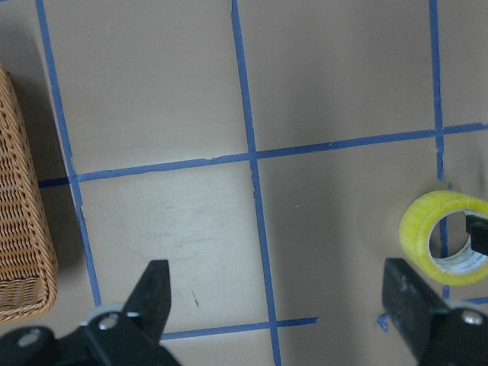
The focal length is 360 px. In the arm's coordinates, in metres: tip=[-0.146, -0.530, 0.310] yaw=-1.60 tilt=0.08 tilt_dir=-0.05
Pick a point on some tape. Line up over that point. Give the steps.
Tape: pixel (463, 268)
Where the gripper would land: (264, 182)
Error right in the image ≈ 0.246 m
Error up in the image ≈ -0.107 m
Image right, in the arm's axes = (cos(yaw), sin(yaw)) = (cos(-1.60), sin(-1.60)) = (-0.029, -1.000)
Image up, in the arm's axes = (-sin(yaw), cos(yaw)) = (1.000, -0.029)
Move = error right × image right + error up × image up = 0.246 × (-0.029, -1.000) + (-0.107) × (1.000, -0.029) = (-0.114, -0.243) m
New position = tip + move = (-0.146, -0.530) + (-0.114, -0.243) = (-0.260, -0.773) m
Distance to move = √((-0.114)² + (-0.243)²) = 0.268 m
Lined up already (within 0.02 m)? 0.268 ≥ 0.02, so no
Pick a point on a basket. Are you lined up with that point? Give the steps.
Basket: pixel (27, 255)
Where the gripper would land: (264, 182)
Error right in the image ≈ -0.312 m
Error up in the image ≈ -0.093 m
Image right, in the arm's axes = (cos(yaw), sin(yaw)) = (cos(-1.60), sin(-1.60)) = (-0.029, -1.000)
Image up, in the arm's axes = (-sin(yaw), cos(yaw)) = (1.000, -0.029)
Move = error right × image right + error up × image up = -0.312 × (-0.029, -1.000) + (-0.093) × (1.000, -0.029) = (-0.084, 0.315) m
New position = tip + move = (-0.146, -0.530) + (-0.084, 0.315) = (-0.230, -0.215) m
Distance to move = √((-0.084)² + 0.315²) = 0.326 m
Lined up (within 0.02 m)? 0.326 ≥ 0.02, so no
